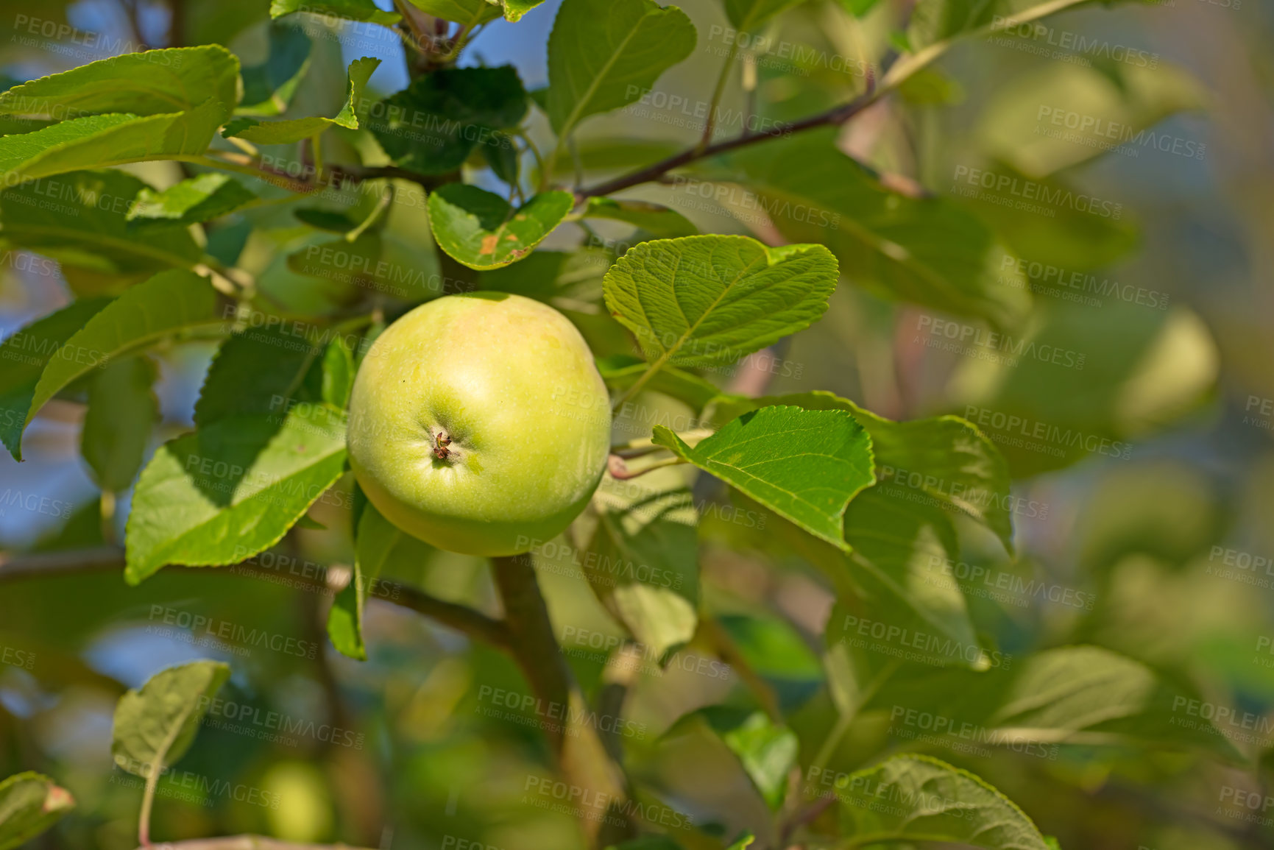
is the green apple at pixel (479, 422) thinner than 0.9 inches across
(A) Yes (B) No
(B) No

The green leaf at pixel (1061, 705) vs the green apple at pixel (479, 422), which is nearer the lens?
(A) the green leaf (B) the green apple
(B) the green apple

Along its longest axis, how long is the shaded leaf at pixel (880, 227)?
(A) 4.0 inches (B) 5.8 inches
(A) 4.0 inches

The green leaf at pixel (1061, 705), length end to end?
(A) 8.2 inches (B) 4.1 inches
(B) 4.1 inches

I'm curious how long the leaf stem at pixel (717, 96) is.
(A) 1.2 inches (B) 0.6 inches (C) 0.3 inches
(A) 1.2 inches

